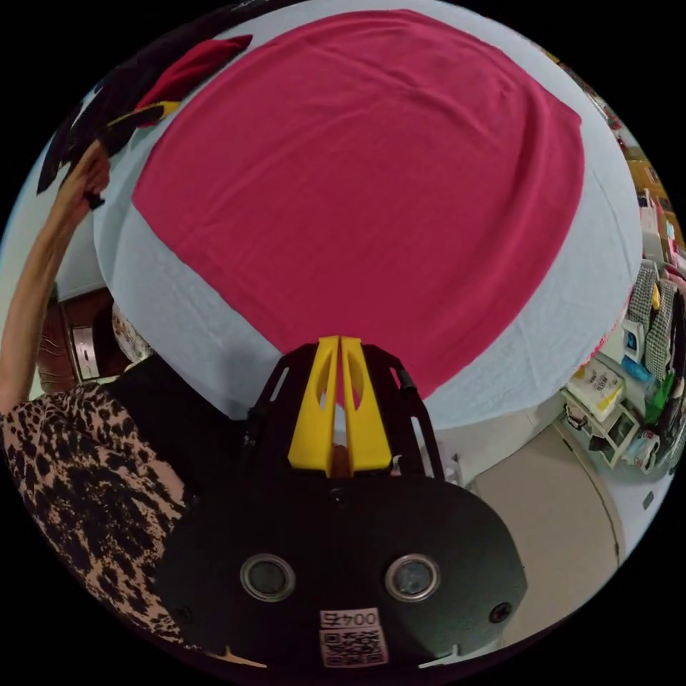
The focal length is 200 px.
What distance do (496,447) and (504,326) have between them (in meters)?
2.465

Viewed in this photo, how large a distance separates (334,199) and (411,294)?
0.132 meters

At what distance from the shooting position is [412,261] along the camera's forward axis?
0.191 meters

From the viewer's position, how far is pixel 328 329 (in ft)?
0.774

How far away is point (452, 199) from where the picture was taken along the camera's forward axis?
0.156 meters

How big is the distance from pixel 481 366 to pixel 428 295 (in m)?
0.125

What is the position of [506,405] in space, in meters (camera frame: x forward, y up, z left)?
(0.243, -0.090, -0.265)

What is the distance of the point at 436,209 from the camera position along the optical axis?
0.165 metres

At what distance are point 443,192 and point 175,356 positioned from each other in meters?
0.489

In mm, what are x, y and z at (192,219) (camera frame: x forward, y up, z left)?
(194, 179, 204)

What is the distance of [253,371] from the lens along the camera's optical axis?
0.283m

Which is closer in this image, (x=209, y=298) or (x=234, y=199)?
(x=234, y=199)

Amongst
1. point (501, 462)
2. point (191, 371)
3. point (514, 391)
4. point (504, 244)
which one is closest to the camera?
point (504, 244)

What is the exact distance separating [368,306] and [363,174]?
5.86 inches

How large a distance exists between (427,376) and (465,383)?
61mm

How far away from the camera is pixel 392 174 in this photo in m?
0.156

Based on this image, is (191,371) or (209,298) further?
(191,371)

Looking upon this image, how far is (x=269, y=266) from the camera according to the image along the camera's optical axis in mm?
214

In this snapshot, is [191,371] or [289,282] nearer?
[289,282]

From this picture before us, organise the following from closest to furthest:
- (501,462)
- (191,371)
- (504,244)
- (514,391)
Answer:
(504,244)
(514,391)
(191,371)
(501,462)

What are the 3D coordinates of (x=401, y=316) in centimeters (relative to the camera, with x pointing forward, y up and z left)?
(21.7, 3.7, -7.0)

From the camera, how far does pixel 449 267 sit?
7.35 inches

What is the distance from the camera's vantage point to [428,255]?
0.610ft
